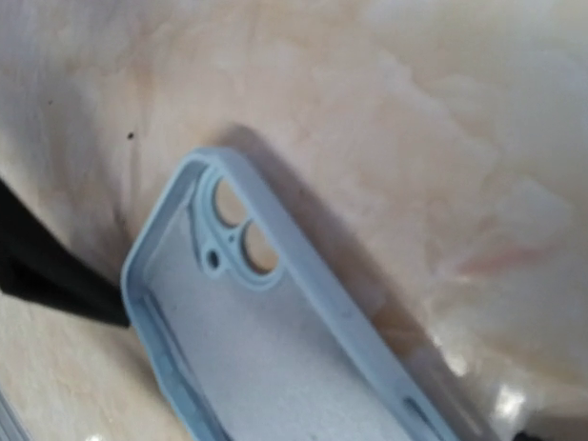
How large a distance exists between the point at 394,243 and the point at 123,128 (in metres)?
0.120

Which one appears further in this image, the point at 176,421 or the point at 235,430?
the point at 176,421

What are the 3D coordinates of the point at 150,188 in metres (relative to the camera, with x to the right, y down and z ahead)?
(-0.052, -0.012, 0.171)

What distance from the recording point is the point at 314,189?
0.124m

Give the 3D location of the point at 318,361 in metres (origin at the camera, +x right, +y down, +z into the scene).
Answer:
(0.007, 0.037, 0.125)

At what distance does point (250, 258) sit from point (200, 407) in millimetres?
58

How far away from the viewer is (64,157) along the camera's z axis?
0.215 metres

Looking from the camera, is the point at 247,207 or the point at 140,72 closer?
the point at 247,207

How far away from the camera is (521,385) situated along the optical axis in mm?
93

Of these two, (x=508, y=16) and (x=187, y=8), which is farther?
(x=187, y=8)

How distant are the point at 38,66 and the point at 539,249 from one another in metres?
0.247

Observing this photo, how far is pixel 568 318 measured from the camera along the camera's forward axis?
8.7cm

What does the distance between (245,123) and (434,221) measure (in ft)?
0.205

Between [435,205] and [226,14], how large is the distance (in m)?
0.086

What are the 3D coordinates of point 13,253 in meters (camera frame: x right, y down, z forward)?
(-0.097, 0.012, 0.154)

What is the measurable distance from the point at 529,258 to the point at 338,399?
60mm

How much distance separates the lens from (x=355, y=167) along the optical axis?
0.381ft

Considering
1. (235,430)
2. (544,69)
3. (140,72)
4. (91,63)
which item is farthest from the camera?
(91,63)

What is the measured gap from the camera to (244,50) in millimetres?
136

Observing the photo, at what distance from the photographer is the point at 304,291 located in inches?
4.92

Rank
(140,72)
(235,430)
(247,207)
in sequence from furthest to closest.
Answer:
(140,72) > (235,430) > (247,207)

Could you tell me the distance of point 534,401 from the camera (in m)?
0.092

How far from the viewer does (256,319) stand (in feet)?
0.453
